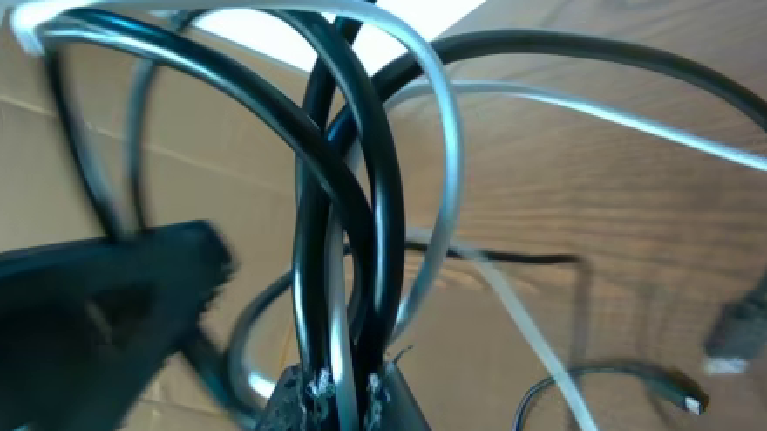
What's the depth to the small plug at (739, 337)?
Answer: 287 mm
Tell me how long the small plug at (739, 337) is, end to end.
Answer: 43 mm
